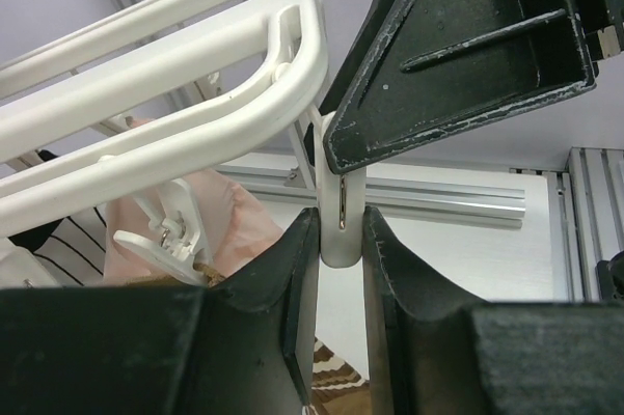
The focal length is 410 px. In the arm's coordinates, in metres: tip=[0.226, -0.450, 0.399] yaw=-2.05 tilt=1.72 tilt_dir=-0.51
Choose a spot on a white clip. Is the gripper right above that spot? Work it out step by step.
White clip: at (340, 194)
Spot straight below the gripper: (340, 218)
Offset right in the image: about 0.005 m
Offset up in the image: about -0.009 m (measured parallel to the ground, though from here the point appears above the landing spot)
Image right, in the arm's axes = (cos(yaw), sin(yaw)) = (cos(-2.05), sin(-2.05)) = (-0.461, -0.887)
Image up, in the arm's axes = (-sin(yaw), cos(yaw)) = (0.887, -0.461)
Move = offset right * image right + offset up * image up = 0.005 * (-0.461, -0.887) + (-0.009) * (0.887, -0.461) = (-0.010, 0.000) m
Goal = tip + move = (0.226, -0.450) + (-0.010, 0.000) = (0.216, -0.450) m
Length of the move = sqrt((-0.010)^2 + 0.000^2) = 0.010 m
Lined up (within 0.02 m)? 0.010 < 0.02, so yes
